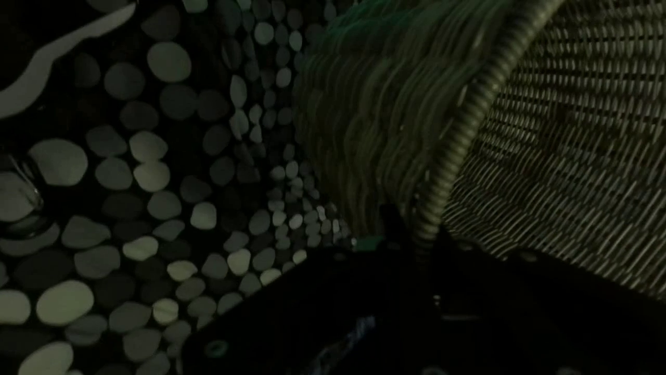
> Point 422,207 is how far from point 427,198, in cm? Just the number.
0.4
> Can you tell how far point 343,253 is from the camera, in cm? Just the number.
11.9
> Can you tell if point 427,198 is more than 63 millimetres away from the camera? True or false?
true
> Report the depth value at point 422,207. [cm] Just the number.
13.8
